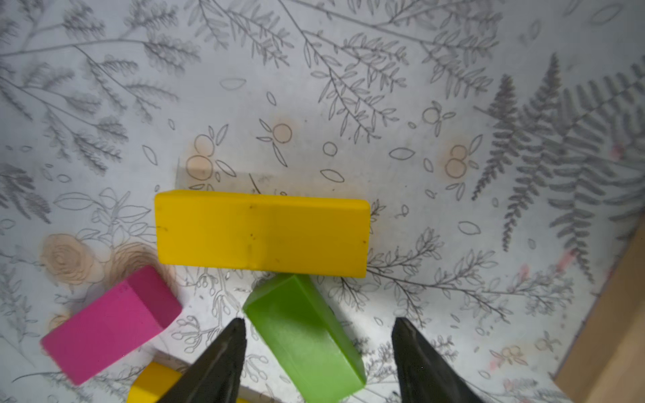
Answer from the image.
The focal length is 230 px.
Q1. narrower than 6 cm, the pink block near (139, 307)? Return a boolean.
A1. True

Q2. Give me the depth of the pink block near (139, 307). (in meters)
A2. I'd say 0.105 m.

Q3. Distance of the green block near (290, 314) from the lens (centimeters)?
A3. Looks like 10.0 cm.

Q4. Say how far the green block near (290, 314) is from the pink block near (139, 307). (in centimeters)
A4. Looks like 7.1 cm.

